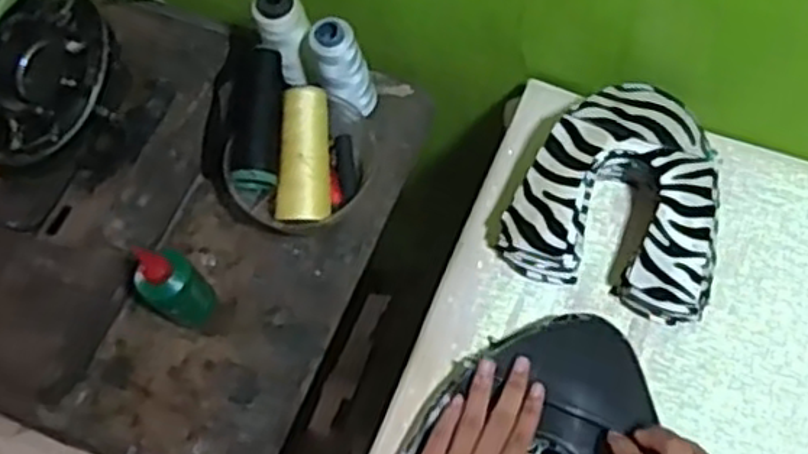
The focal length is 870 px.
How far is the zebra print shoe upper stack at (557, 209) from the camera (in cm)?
70.2
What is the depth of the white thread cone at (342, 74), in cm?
74.6
